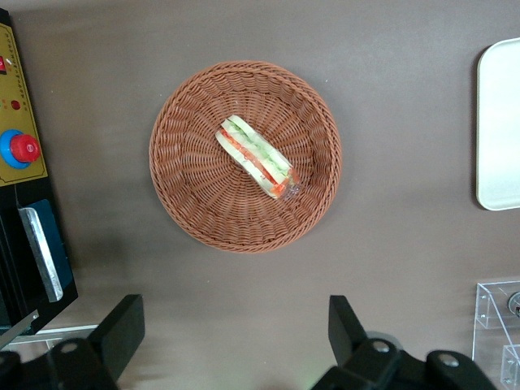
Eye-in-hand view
- the wicker basket est. width: 0.291 metres.
- distance from the wicker basket @ (195,218) to the sandwich @ (256,158): 0.163 metres.
